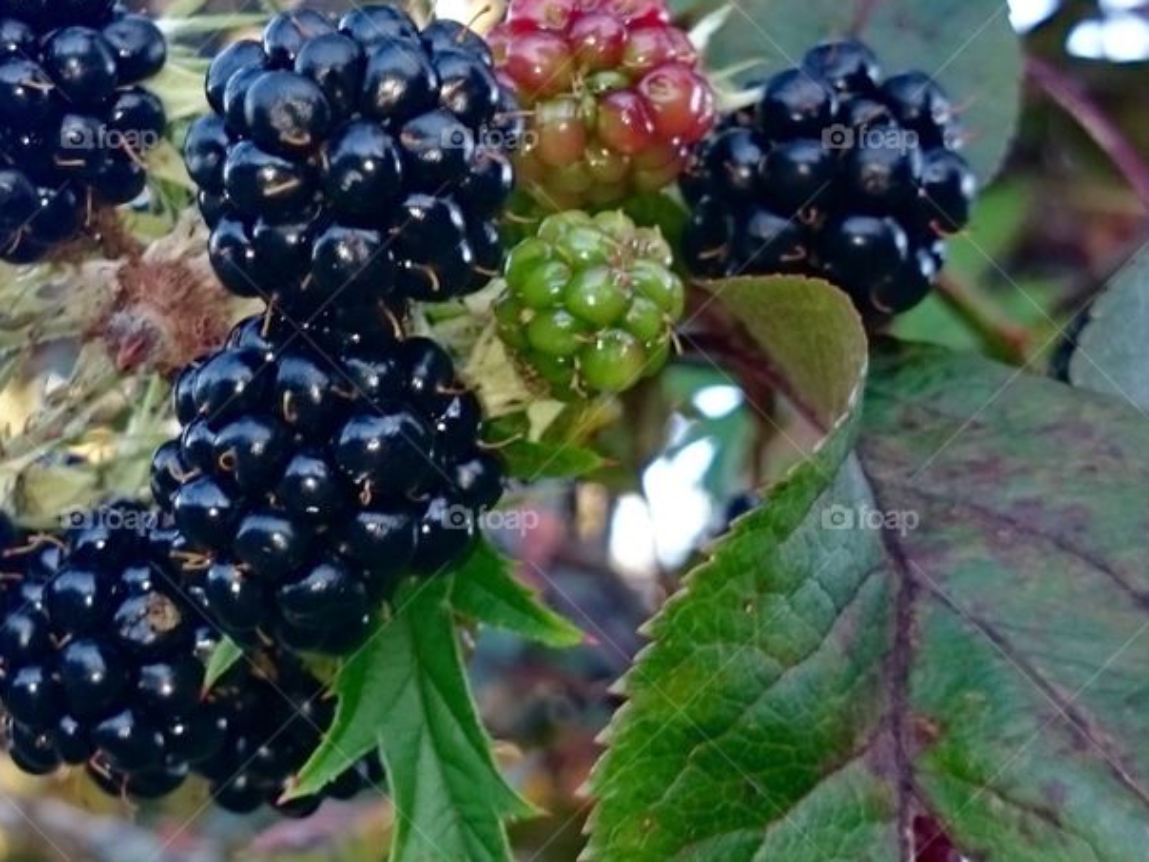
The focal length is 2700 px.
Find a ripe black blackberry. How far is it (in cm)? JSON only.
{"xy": [320, 478], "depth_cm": 16.6}
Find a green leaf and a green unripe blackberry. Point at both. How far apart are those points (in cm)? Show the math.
Green leaf: at (453, 819), depth ≈ 16.9 cm
Green unripe blackberry: at (590, 301), depth ≈ 17.1 cm
Gap across the image ≈ 3.4 cm
Depth gap = 17.1 − 16.9 = 0.2 cm
Total distance = √(gap across the image² + depth gap²) = √(3.4² + 0.2²) = 3.4 cm
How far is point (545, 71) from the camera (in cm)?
18.1
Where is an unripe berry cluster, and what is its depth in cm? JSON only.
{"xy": [602, 92], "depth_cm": 18.2}
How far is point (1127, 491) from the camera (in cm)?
16.9
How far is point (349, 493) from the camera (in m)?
0.167
